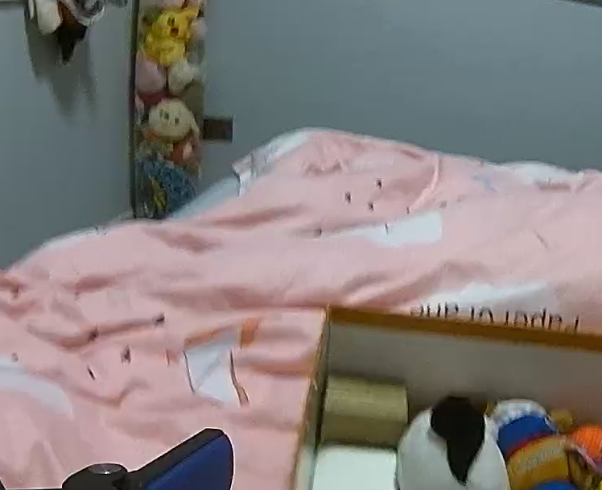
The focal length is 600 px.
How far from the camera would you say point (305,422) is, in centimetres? Roughly 31.9 centimetres.
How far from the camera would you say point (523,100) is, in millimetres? Roughly 1996 millimetres.
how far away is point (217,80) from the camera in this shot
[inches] Roughly 88.6 inches.
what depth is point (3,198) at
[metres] Roughly 1.586 metres.
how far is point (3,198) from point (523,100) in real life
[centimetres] Roughly 173.6 centimetres.
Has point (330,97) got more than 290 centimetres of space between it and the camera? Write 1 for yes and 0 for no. 0
